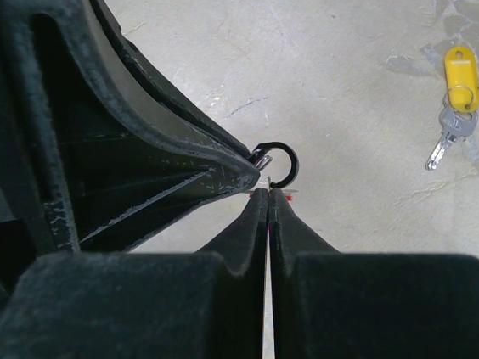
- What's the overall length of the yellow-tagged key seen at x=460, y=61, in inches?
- 2 inches.
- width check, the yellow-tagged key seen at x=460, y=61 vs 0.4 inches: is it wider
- Yes.
